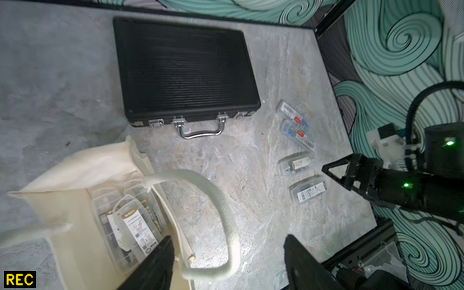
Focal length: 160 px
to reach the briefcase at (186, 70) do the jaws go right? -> No.
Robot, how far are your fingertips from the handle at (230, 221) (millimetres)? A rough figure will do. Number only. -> 34
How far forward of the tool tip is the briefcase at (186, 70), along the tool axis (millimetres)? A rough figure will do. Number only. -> 331
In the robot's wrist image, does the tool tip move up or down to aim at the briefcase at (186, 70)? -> up
